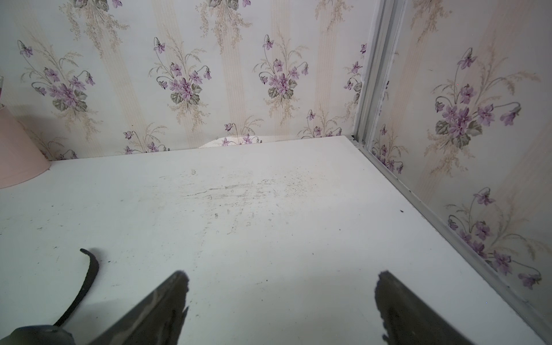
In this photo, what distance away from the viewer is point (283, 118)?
0.521 meters

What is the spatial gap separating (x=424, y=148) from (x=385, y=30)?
0.824 ft

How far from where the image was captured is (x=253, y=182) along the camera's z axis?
355 mm

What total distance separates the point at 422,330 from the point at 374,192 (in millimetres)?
280

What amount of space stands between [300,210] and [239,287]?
129 millimetres

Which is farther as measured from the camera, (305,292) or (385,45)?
(385,45)

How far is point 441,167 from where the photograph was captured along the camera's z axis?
12.92 inches

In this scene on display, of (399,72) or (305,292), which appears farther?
(399,72)

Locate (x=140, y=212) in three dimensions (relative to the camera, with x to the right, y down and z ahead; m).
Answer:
(-0.212, 0.059, 0.299)

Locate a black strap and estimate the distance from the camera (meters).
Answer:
[89, 274], 0.212 meters

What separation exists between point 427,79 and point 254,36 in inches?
13.73

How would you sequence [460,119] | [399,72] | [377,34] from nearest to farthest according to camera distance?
[460,119] < [399,72] < [377,34]

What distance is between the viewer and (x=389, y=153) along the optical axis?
0.445 metres

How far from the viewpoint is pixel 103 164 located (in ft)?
1.397

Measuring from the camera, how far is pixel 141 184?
35.8 cm

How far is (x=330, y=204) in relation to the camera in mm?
302

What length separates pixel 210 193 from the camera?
0.331 meters

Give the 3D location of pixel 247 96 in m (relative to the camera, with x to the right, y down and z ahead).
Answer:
(-0.073, -0.175, 0.483)
